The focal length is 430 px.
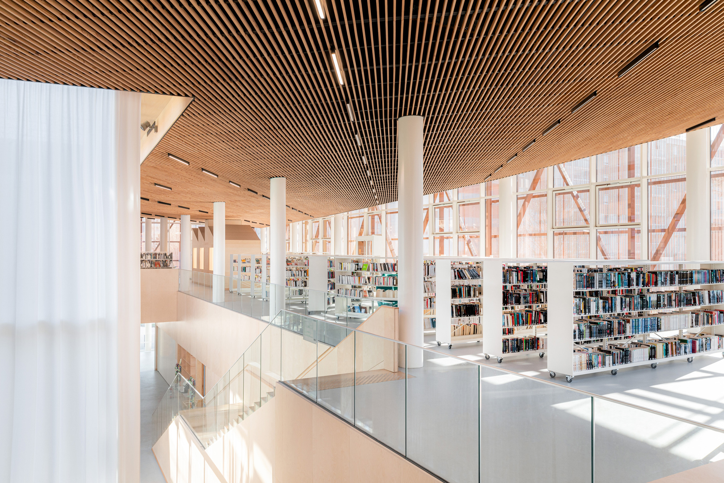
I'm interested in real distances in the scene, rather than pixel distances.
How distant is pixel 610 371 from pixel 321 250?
2223cm

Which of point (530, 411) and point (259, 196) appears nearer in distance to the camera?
point (530, 411)

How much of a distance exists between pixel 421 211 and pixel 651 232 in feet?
27.7

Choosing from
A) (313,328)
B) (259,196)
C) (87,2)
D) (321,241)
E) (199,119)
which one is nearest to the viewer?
(87,2)

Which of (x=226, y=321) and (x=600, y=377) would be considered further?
(x=226, y=321)

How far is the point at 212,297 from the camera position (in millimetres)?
11719

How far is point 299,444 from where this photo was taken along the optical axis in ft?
15.5

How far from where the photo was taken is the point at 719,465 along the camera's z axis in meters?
1.71

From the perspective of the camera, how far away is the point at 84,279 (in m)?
4.35

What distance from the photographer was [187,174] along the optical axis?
34.4 feet

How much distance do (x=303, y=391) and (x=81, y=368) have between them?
7.50ft

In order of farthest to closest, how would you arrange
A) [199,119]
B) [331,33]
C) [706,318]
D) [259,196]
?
[259,196]
[706,318]
[199,119]
[331,33]

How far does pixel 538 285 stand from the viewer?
8.80m

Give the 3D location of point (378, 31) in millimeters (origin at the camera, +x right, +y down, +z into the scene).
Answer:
(155, -2026, 4105)

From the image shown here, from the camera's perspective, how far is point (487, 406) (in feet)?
9.54

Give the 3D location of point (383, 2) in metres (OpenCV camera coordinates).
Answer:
(0.19, -2.09, 3.71)

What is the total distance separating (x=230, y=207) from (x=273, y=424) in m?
13.8

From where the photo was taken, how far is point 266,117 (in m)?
6.39

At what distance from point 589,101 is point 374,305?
4.27 m

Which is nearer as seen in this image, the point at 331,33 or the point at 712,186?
the point at 331,33

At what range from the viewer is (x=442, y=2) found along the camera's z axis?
145 inches

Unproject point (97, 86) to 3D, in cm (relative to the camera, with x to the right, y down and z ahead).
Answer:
(-287, -168, 461)

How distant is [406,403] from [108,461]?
319 cm
